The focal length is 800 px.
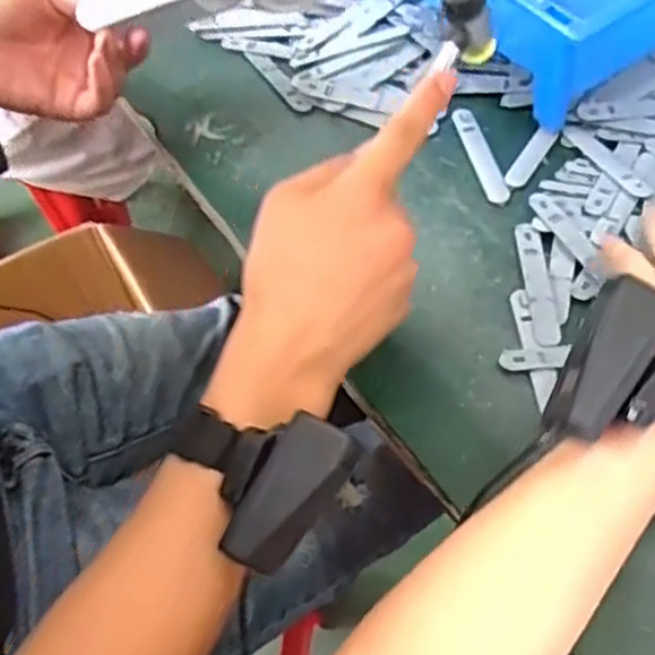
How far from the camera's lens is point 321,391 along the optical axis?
15.59 inches

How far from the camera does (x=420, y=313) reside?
19.35 inches

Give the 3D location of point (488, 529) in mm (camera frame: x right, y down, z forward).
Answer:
(71, 89, 343)

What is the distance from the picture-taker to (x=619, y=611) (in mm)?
369

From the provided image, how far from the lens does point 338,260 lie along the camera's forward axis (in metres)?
0.390

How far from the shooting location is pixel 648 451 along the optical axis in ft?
1.086

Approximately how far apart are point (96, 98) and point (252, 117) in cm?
11.3

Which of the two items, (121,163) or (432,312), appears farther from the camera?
(121,163)

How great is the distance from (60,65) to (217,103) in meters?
0.112

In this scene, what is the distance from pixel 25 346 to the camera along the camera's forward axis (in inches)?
27.13

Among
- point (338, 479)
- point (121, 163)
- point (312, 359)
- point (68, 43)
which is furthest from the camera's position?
point (121, 163)

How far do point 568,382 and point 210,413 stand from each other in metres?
0.159

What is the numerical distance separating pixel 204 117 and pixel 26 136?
0.547 m

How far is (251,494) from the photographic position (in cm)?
33.9

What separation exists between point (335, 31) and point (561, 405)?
439 millimetres

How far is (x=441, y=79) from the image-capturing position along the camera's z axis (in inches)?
16.98

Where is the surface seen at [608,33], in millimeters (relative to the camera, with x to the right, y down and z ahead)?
(177, -185, 513)

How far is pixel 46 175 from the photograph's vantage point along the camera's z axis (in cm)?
114.8

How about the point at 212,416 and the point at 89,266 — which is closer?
the point at 212,416

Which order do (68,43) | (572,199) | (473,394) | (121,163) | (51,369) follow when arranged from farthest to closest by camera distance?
(121,163), (51,369), (68,43), (572,199), (473,394)

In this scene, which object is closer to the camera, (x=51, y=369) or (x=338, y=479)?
(x=338, y=479)

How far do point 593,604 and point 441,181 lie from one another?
0.310 meters

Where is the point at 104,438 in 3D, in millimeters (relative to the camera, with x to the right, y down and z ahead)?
(-196, 98, 708)
